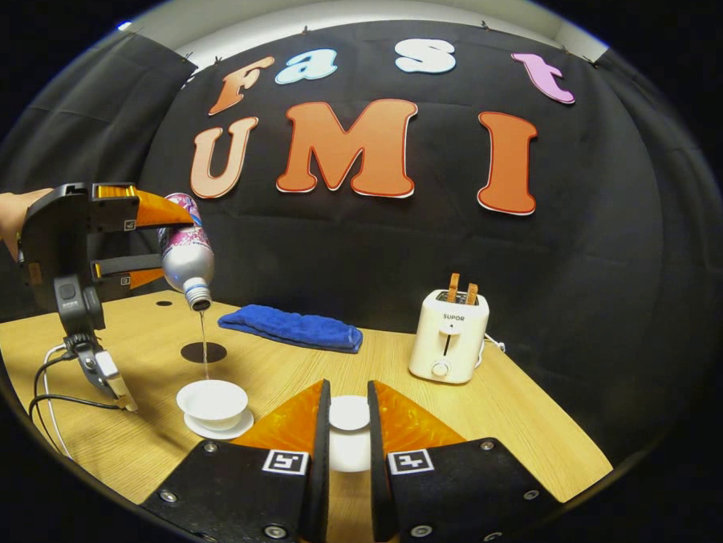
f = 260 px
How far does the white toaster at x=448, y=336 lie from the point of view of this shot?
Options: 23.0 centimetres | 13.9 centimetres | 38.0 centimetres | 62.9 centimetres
38.0 centimetres

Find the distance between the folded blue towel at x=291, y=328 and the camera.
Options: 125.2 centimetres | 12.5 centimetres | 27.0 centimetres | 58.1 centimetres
58.1 centimetres

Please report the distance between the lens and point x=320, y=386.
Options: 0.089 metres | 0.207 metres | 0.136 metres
0.136 metres

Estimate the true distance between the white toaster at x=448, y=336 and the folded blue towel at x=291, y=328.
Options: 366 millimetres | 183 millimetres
366 millimetres

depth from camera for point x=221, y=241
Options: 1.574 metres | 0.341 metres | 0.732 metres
0.732 metres

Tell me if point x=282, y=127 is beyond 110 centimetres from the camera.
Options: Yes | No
No

